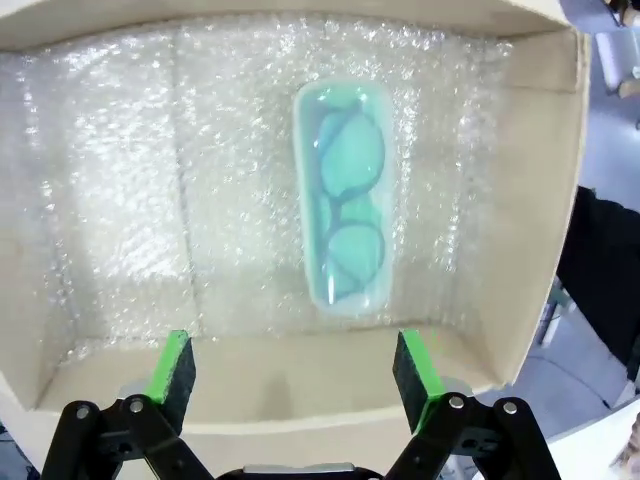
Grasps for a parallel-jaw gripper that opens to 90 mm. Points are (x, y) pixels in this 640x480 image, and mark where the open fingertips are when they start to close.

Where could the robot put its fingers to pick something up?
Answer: [[282, 204], [401, 199]]

